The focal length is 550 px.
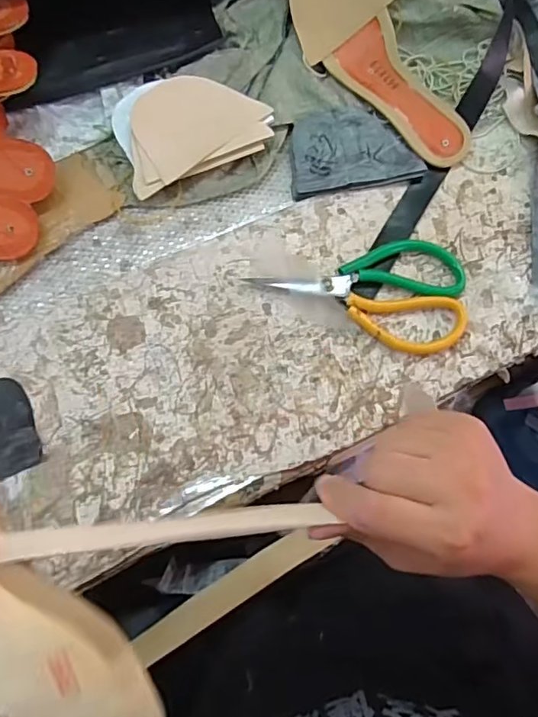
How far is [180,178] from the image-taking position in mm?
505

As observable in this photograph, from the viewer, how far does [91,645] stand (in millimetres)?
279

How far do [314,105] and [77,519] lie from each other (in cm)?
42.3

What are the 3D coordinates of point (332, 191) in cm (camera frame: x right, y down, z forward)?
(6.0, -15.9, 51.1)

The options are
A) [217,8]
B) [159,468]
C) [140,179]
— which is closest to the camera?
[159,468]

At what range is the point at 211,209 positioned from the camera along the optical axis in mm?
512

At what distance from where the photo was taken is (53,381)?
1.551 ft

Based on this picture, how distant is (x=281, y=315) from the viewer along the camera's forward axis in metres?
0.481

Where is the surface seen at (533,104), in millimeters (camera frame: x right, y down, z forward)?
(265, -254, 514)

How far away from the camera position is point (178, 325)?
0.482 m

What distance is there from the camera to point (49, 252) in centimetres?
49.9

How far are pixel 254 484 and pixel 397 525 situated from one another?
0.648 feet

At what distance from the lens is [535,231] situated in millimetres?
495

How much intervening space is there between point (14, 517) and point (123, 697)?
199mm

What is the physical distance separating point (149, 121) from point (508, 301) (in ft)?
1.195

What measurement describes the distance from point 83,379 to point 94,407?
26mm

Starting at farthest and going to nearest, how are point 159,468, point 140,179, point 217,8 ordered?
point 217,8 → point 140,179 → point 159,468

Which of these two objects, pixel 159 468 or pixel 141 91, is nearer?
pixel 159 468

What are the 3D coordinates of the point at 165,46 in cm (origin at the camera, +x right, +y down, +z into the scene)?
(-10.5, -31.6, 53.8)

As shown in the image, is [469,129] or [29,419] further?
[469,129]

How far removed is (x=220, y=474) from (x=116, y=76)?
40.0cm

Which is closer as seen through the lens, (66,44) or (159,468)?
(159,468)

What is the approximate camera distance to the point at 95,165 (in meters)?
0.520
